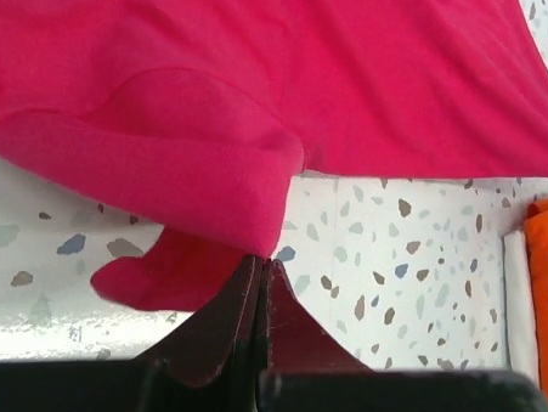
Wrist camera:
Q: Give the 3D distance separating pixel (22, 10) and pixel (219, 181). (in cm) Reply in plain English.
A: From pixel (22, 10) to pixel (219, 181) it is 13.2 centimeters.
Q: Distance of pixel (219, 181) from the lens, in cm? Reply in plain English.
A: Pixel (219, 181) has a depth from the camera of 23.1 centimeters.
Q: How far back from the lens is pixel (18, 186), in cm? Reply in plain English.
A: Along the camera's viewing axis, pixel (18, 186) is 24.6 centimeters out.
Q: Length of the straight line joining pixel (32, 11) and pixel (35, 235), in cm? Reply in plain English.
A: The Euclidean distance from pixel (32, 11) to pixel (35, 235) measures 11.4 centimeters.
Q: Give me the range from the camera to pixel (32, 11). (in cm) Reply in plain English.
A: Pixel (32, 11) lies at roughly 23.8 centimeters from the camera.
